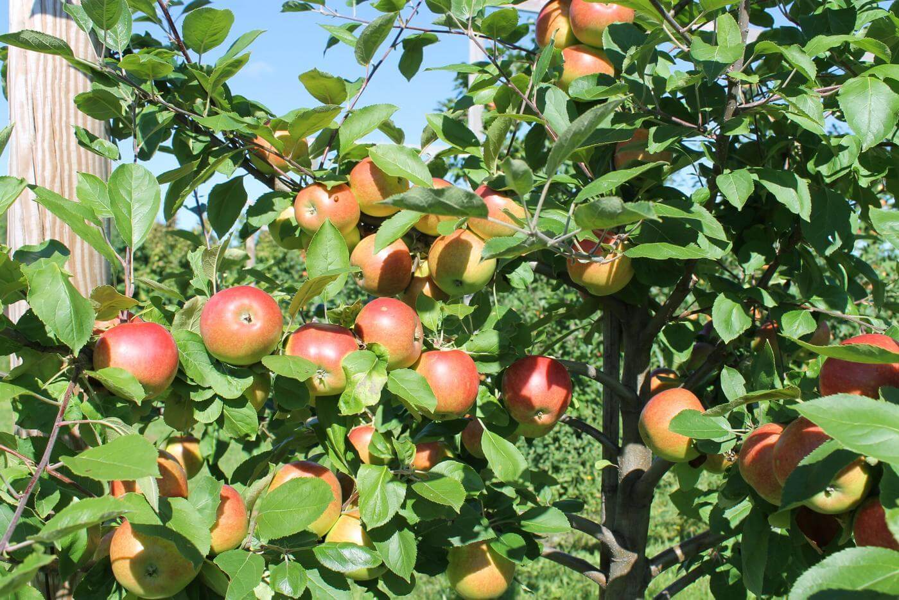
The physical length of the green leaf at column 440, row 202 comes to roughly 0.08 meters.
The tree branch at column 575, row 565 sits 1.39 meters from the camera.
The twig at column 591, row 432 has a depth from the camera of 1.38 meters.
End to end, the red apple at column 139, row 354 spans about 0.08 meters.
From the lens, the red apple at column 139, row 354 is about 0.95 meters away.
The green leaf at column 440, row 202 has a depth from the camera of 0.85 meters.
